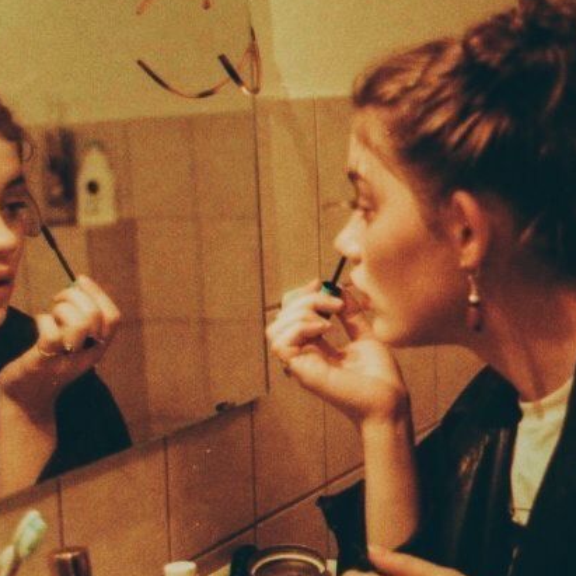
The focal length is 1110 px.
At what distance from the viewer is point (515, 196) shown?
1.07 metres

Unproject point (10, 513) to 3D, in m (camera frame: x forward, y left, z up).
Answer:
(1.02, 0.25, -0.21)

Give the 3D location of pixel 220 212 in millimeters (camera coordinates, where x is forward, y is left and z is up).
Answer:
(1291, 78, 87)

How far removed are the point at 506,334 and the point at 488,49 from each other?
0.28m

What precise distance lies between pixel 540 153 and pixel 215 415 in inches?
18.8

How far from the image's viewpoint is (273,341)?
4.07 ft

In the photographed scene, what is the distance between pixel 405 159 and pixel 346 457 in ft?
1.80

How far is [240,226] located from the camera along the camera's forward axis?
51.6 inches

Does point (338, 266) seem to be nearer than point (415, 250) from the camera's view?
No

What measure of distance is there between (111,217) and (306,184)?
1.11 feet

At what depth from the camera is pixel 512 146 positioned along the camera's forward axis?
3.47 feet

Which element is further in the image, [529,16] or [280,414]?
[280,414]

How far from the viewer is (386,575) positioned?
3.47 ft

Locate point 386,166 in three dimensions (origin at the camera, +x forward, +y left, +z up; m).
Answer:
(1.11, -0.10, 0.12)

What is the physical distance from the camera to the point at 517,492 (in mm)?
1155

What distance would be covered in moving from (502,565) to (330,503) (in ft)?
0.66

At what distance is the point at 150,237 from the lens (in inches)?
47.4

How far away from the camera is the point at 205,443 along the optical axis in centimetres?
127

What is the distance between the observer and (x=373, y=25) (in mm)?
1490

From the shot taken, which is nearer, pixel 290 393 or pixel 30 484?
pixel 30 484

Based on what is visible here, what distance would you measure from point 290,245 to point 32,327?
43 cm
